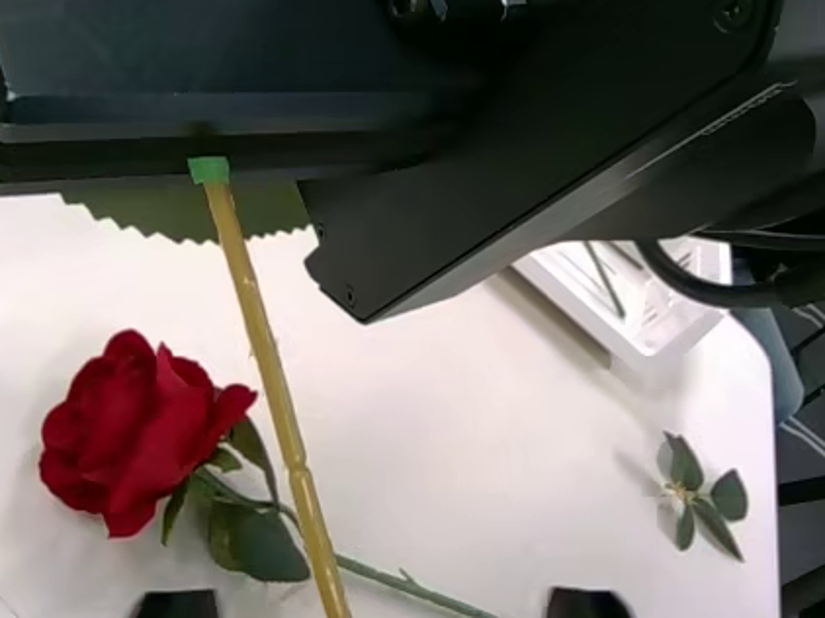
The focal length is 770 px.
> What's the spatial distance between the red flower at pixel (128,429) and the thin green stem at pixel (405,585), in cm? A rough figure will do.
19 cm
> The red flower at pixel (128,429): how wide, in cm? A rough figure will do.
8 cm
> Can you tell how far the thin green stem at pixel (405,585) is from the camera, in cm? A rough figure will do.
41 cm
